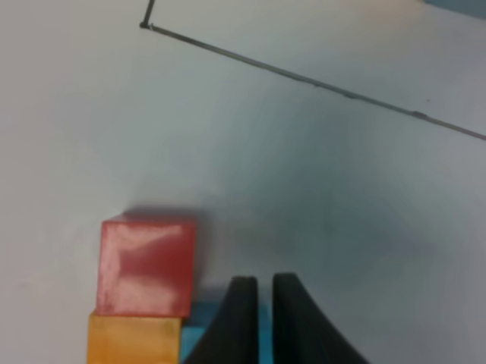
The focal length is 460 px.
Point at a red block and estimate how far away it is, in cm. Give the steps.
Location: (147, 254)
Endpoints: (143, 315), (149, 219)
Size in pixels = √((149 − 143)² + (315 − 219)²) = 96 px
Physical size ≈ 4.1 cm
Distance = focal length × physical size / size in pixels = 460 × 4.1 / 96 = 19.6 cm
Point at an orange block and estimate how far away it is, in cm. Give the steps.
Location: (118, 340)
Endpoints: (88, 338), (179, 343)
Size in pixels = √((179 − 88)² + (343 − 338)²) = 91 px
Physical size ≈ 3.8 cm
Distance = focal length × physical size / size in pixels = 460 × 3.8 / 91 = 19.2 cm
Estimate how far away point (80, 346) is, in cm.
23.5
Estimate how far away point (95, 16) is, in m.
0.227
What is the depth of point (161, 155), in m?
0.235
